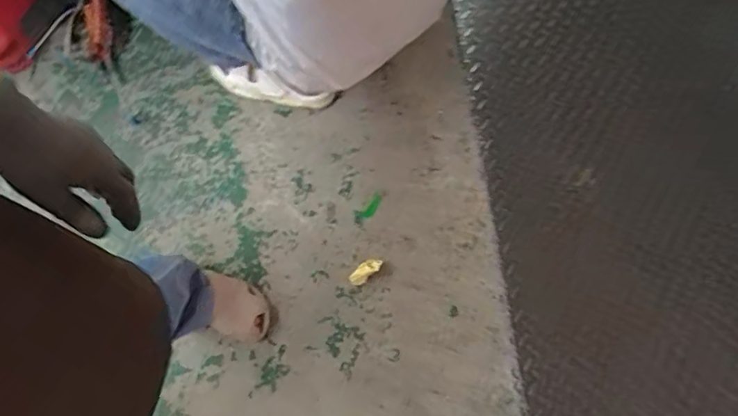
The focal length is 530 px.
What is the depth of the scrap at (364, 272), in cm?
107.6
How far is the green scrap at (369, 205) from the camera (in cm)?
112.6
